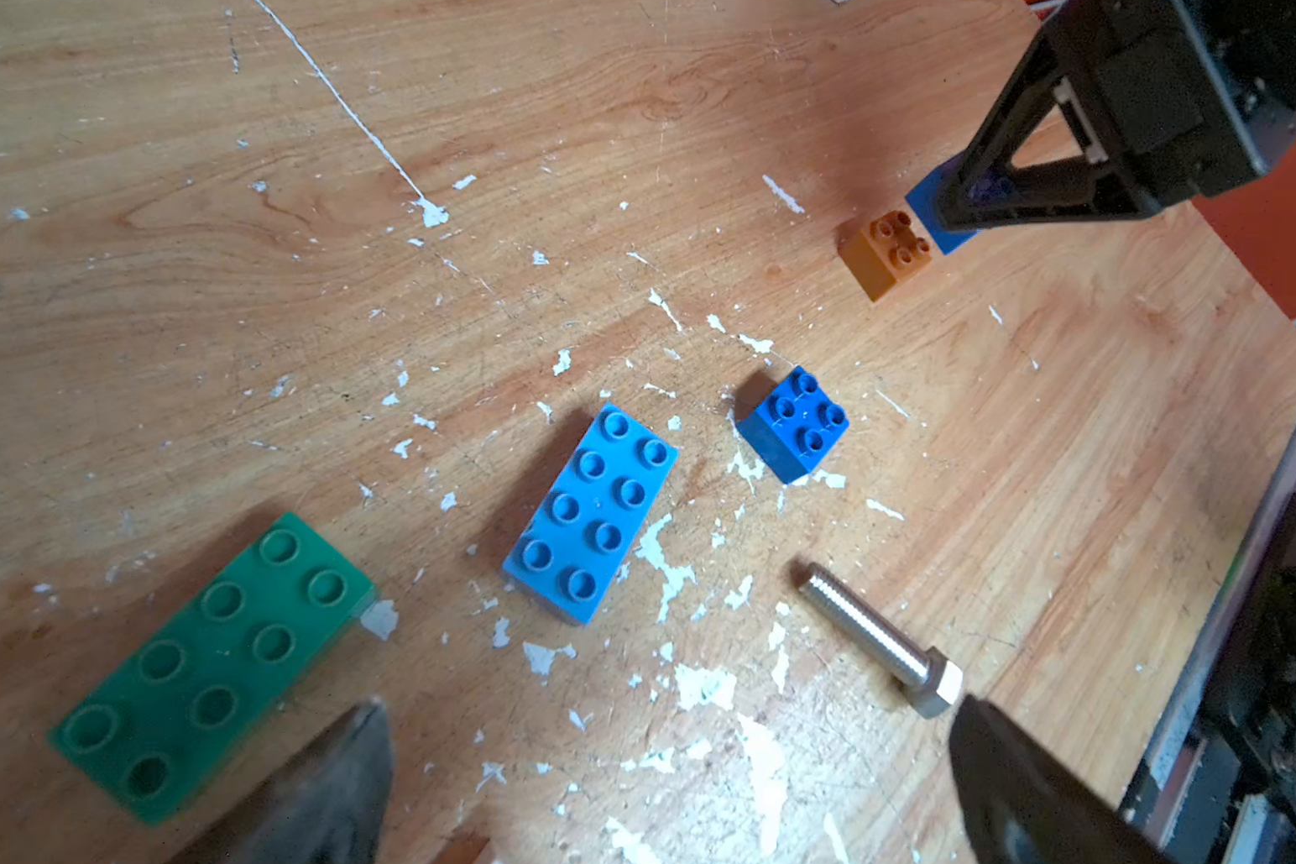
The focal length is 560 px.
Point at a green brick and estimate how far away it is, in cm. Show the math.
Location: (215, 662)
Edge pixels: (168, 622), (266, 714)
Span in the image = √((266 - 168)² + (714 - 622)²) = 134 px
Actual span ≈ 3.3 cm
Depth = focal length × actual span / span in the image = 560 × 3.3 / 134 = 13.8 cm
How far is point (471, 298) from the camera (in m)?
0.217
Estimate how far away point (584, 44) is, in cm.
28.6
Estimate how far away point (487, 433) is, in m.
0.202
